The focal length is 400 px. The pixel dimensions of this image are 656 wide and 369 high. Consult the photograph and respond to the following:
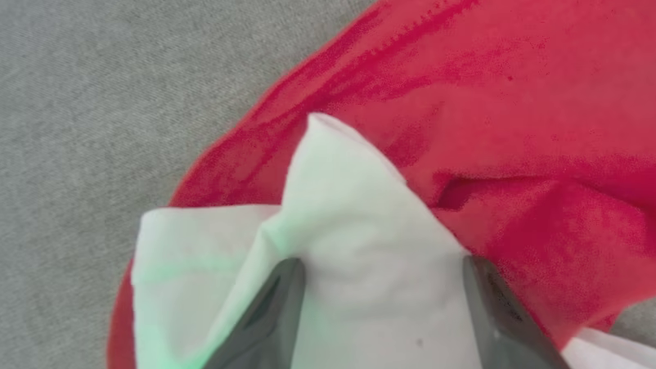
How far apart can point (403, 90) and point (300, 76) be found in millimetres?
36

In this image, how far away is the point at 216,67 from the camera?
15.4 centimetres

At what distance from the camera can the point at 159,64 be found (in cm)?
16.1

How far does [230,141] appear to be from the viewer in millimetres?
143

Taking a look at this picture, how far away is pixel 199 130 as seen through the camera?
154 mm

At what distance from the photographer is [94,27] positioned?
17.1cm

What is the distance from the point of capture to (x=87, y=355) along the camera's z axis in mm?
161

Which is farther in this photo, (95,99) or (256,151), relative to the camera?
(95,99)

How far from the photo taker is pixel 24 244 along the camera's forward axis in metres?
0.17

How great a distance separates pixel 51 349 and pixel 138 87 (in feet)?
0.35

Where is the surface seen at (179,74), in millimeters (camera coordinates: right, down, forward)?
(-52, -39, 158)

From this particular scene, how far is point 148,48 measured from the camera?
0.535ft

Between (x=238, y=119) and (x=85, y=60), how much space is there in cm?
6.8

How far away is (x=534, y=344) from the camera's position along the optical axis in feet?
0.22

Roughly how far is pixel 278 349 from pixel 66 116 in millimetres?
138

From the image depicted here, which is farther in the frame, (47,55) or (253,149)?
(47,55)

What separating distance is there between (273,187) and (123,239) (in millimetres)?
67

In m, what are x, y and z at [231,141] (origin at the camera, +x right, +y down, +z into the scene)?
(-0.032, -0.014, 0.143)

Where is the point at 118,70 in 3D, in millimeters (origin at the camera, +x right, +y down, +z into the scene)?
(-77, -42, 166)

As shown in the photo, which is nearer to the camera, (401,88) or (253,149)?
(401,88)

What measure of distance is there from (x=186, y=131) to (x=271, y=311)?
0.298ft
